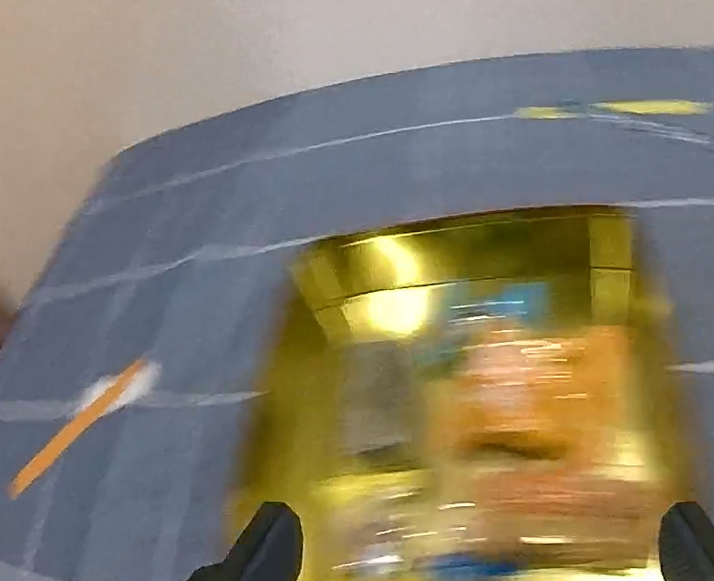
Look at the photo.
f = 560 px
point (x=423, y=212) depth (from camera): 0.370 meters
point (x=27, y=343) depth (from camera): 0.444 meters
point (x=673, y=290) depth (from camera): 0.264 meters
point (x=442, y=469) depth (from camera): 0.237 meters
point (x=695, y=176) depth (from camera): 0.318 meters
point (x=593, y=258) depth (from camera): 0.279 meters
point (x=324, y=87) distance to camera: 0.560 meters
